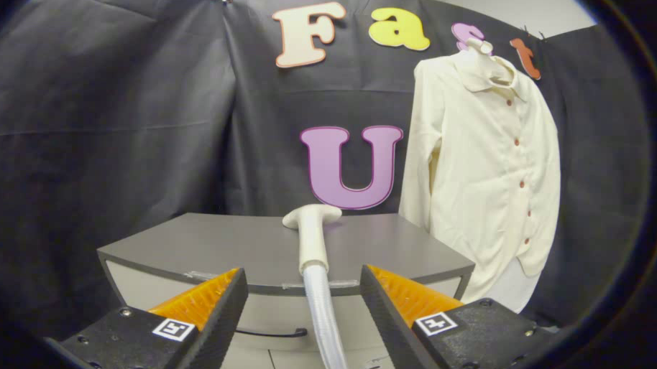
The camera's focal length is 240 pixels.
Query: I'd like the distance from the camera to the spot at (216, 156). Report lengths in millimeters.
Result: Maybe 589 mm.
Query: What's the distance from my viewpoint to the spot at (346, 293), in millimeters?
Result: Estimated at 221 mm.
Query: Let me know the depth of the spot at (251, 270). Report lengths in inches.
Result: It's roughly 9.8 in from the lens.
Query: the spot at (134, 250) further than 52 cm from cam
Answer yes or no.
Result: No.
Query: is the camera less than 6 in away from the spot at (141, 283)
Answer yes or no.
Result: No.
